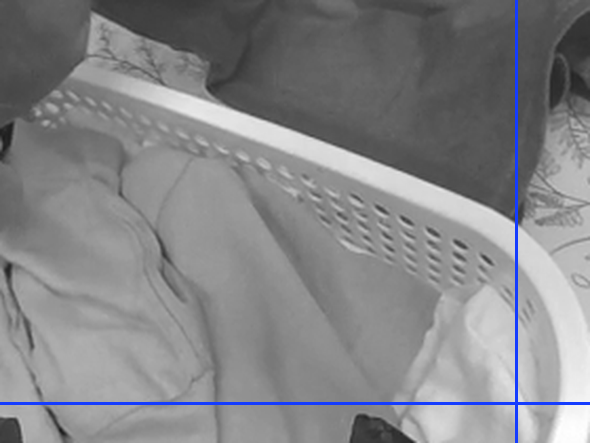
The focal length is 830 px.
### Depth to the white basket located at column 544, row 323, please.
I'd estimate 29.2 cm.

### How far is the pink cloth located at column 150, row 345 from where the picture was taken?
About 33.0 cm.

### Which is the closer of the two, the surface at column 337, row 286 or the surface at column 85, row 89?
The surface at column 337, row 286 is closest.

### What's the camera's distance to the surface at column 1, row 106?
It's about 29.9 cm away.

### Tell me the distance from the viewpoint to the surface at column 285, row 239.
34.9 cm or so.

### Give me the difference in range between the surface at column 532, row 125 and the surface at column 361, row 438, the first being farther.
By about 21.4 cm.

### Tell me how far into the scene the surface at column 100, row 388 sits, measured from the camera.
Its depth is about 32.4 cm.

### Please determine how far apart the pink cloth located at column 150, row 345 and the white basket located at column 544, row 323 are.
It comes to 14.9 cm.

